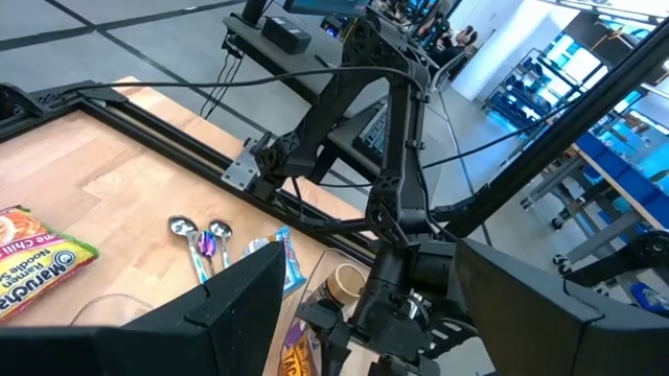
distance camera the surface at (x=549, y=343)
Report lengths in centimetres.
6.6 cm
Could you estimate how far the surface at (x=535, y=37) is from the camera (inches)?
188.1 in
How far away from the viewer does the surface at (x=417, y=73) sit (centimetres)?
43.3 cm
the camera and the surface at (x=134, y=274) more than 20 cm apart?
yes
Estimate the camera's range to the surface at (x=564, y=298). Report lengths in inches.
2.6 in
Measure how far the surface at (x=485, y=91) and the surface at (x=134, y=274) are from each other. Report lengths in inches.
225.6 in
